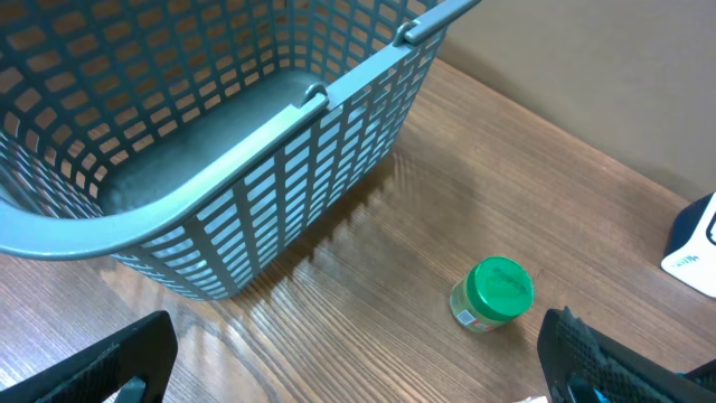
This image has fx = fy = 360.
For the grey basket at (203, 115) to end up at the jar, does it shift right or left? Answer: Right
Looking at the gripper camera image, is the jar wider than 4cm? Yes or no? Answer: Yes
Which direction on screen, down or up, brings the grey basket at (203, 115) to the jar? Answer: Down
